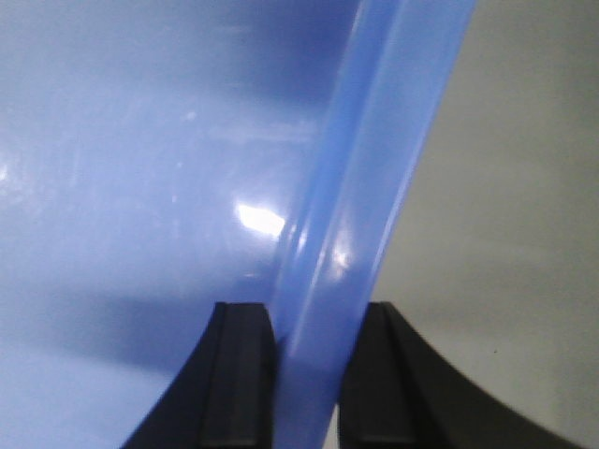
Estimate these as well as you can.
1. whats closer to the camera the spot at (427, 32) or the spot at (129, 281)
the spot at (427, 32)
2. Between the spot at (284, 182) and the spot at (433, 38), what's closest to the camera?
the spot at (433, 38)
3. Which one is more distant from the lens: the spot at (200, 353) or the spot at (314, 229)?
the spot at (314, 229)
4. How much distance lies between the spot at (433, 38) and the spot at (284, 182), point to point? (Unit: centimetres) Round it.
6 cm
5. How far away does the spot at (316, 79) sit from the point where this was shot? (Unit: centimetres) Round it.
13 cm
